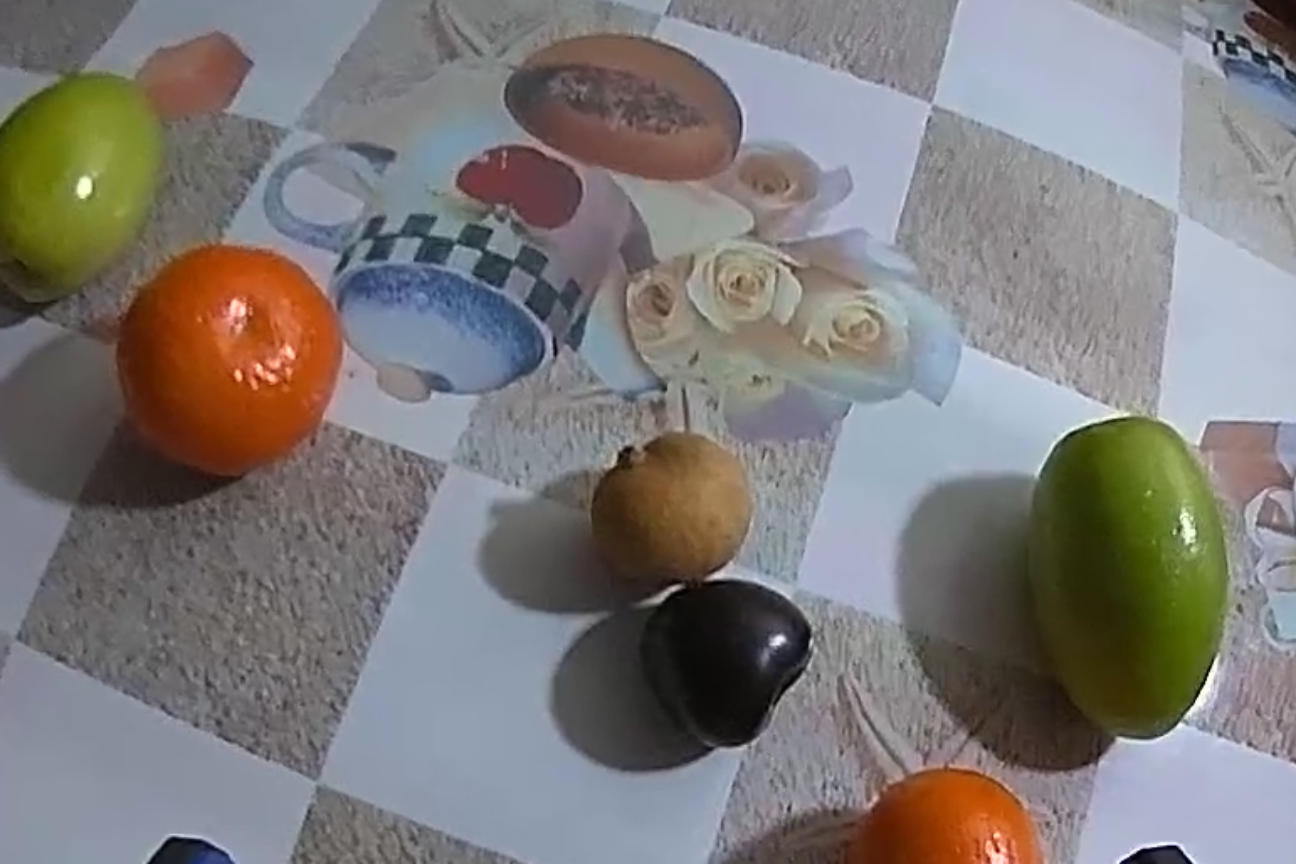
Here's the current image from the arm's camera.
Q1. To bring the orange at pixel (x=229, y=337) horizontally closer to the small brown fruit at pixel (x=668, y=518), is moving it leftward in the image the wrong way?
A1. yes

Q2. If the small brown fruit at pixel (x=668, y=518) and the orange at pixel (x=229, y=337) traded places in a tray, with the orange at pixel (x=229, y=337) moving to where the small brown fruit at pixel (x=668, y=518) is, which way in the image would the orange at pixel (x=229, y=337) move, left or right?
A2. right

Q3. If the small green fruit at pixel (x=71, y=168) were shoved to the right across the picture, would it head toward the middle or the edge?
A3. the middle

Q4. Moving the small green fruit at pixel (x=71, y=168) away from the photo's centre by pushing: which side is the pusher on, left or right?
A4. right

